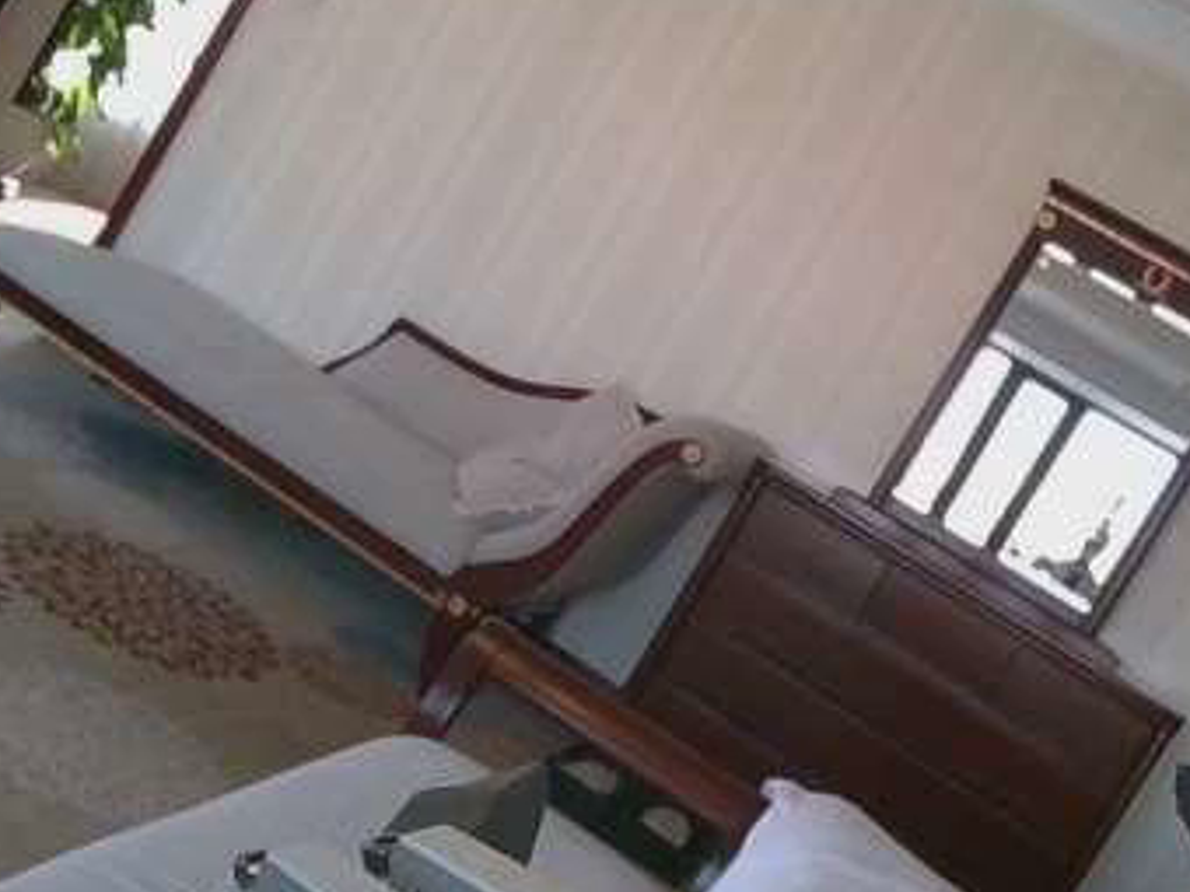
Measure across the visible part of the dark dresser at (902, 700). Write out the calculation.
Actual span ≈ 113.1 cm
Edges: (695, 576), (1112, 826)
Span in the image = √((1112 - 695)² + (826 - 576)²) = 486 px
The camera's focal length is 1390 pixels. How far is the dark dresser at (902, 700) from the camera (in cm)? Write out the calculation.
Distance from the camera = focal length · actual span / span in the image = 1390 · 113.1 / 486 = 323.5 cm
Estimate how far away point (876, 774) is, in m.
3.250
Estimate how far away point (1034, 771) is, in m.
3.195
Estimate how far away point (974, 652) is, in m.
3.223
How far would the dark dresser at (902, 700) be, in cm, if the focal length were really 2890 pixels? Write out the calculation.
Distance from the camera = focal length · actual span / span in the image = 2890 · 113.1 / 486 = 672.5 cm
